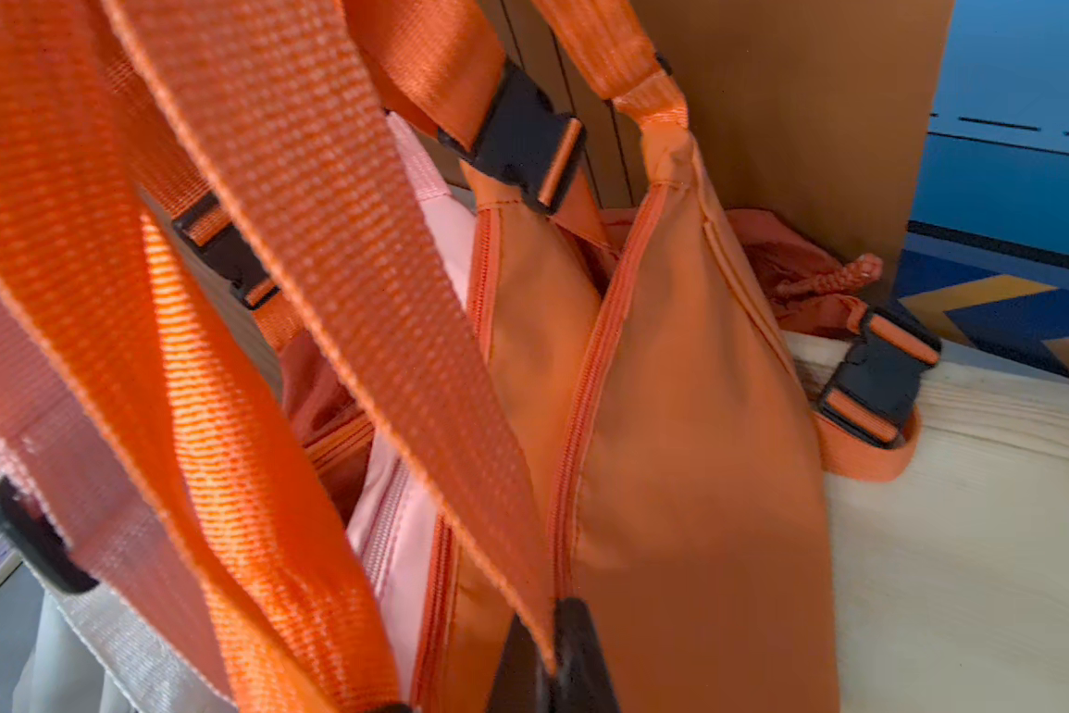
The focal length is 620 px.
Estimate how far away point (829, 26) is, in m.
0.324
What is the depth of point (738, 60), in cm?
36.8
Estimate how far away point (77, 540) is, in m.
0.123
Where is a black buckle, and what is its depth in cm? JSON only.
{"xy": [525, 151], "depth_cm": 25.5}
